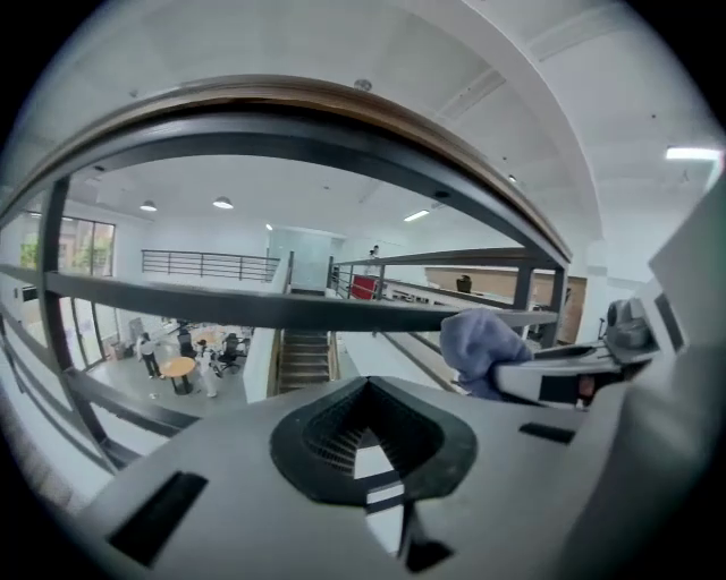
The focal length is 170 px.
Taking depth into account, the spot at (492, 273) and the spot at (241, 249) are 8.3 metres apart.
Going straight from the spot at (317, 202) to the spot at (293, 242) covers 2.4 metres.
The spot at (241, 249) and the spot at (492, 273) differ in depth, and the closer of them is the spot at (492, 273).
The spot at (245, 238) lies at roughly 5.3 metres from the camera.
